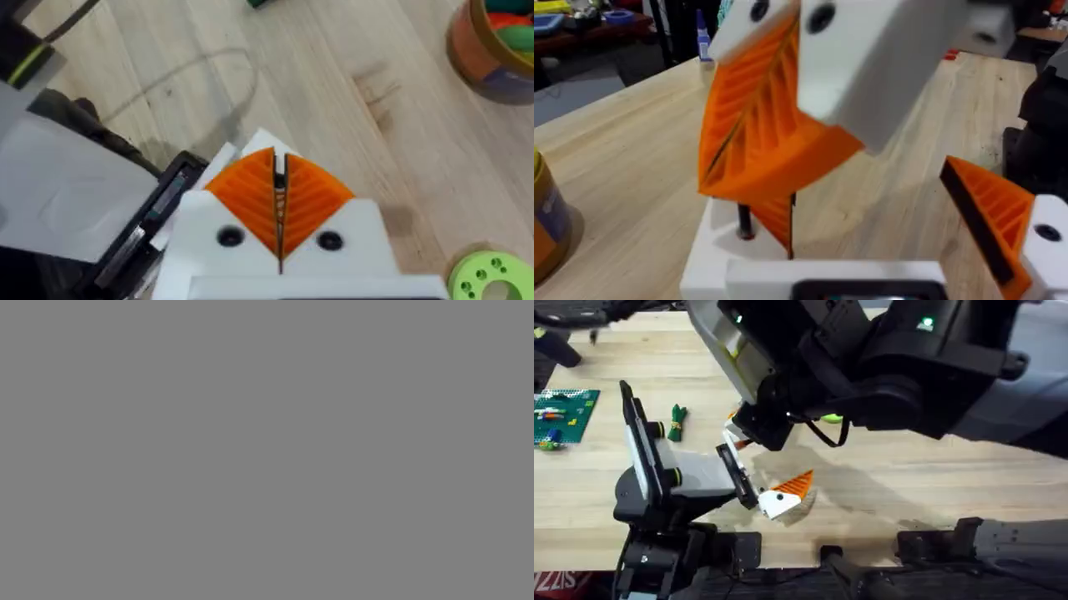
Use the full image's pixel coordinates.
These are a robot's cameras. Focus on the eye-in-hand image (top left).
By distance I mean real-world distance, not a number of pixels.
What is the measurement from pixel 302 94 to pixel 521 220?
0.267m

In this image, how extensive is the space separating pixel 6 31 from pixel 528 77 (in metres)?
0.377

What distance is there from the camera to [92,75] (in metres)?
0.438

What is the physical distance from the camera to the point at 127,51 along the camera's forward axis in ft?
1.441

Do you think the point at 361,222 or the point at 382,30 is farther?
the point at 382,30

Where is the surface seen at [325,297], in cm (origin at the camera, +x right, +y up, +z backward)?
(1.5, -3.7, -9.3)

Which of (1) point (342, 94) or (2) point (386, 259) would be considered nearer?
(2) point (386, 259)

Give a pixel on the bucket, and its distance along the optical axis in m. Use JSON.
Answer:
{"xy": [472, 39], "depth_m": 0.345}

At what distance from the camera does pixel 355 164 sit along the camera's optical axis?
398 millimetres

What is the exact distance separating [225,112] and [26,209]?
10.81 inches

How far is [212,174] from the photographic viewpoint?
0.684 feet

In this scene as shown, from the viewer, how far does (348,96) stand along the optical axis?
1.345 feet

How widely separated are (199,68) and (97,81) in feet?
0.409

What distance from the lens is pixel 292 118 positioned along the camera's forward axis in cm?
41.1

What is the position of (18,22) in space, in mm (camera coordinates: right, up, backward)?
(-81, 42, -118)

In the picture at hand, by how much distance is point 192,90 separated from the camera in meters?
0.425

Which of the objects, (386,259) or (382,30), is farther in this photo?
(382,30)

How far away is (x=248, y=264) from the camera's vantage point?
0.346ft
